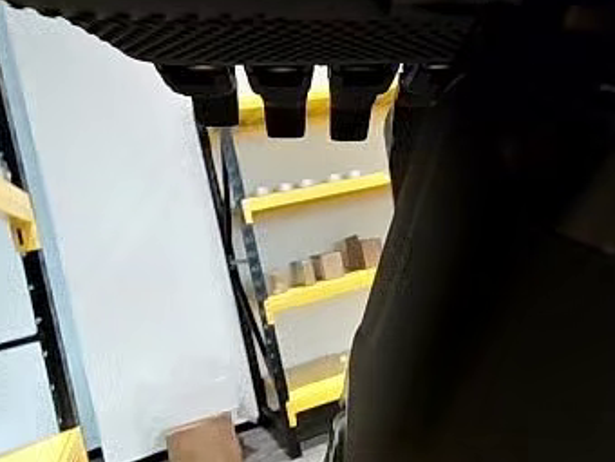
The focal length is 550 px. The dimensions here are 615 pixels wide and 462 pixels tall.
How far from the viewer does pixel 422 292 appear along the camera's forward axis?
6.9 centimetres

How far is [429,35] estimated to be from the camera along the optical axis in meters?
0.069

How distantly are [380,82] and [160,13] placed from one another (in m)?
0.064

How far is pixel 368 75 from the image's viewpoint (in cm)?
11.5

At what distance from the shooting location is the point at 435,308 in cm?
6.8

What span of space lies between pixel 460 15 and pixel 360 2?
1.2cm

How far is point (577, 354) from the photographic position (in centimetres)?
6.5

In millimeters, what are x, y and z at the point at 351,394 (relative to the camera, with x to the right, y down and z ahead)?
(7, 25, 86)

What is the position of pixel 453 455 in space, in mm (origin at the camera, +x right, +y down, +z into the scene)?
(19, 29, 74)

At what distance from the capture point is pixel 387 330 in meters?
0.075

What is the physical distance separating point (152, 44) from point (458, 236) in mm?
63

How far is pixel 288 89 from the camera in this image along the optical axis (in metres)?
0.127

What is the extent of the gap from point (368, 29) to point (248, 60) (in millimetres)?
34

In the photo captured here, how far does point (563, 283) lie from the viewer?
61 mm

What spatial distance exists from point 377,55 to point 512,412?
53mm

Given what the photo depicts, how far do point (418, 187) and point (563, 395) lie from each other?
0.099ft

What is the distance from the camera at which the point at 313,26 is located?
74mm

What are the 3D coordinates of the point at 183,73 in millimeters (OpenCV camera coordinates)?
(-30, -38, 129)
